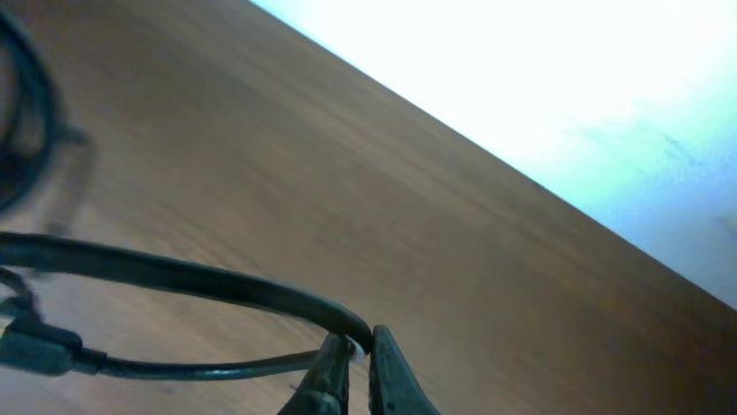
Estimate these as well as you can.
Input: Report the depth value at the surface at column 44, row 19.
Output: 54.6 cm.
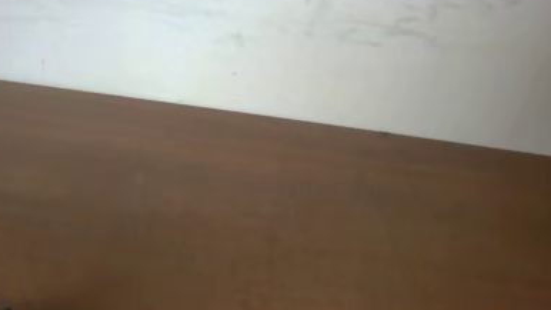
Input: Report the depth value at the surface at column 327, row 265.
Output: 38.0 cm.
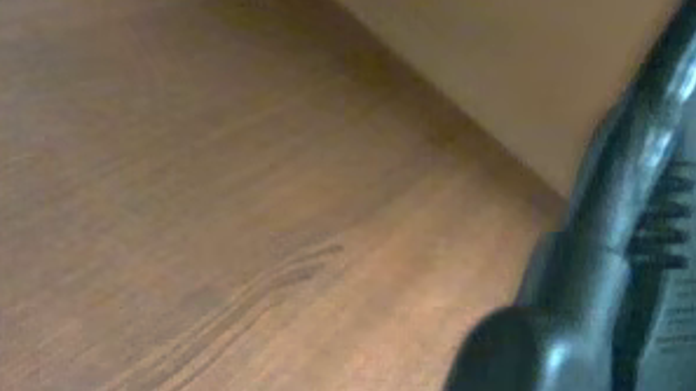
Input: Report the depth value at the surface at column 493, row 111.
Output: 93.4 cm.
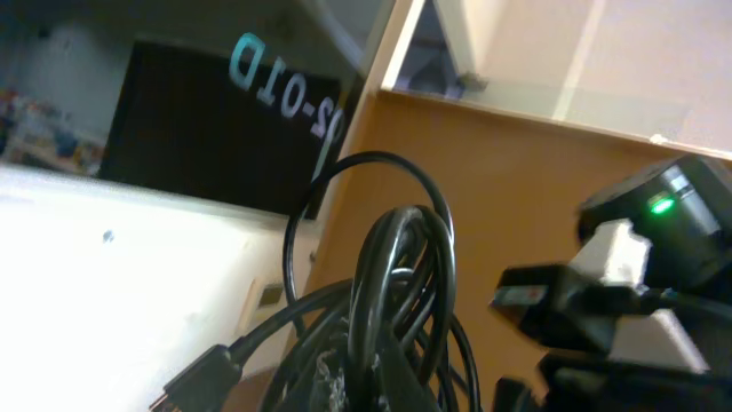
Input: Report the depth value at the surface at column 511, row 90.
Output: 200.1 cm.
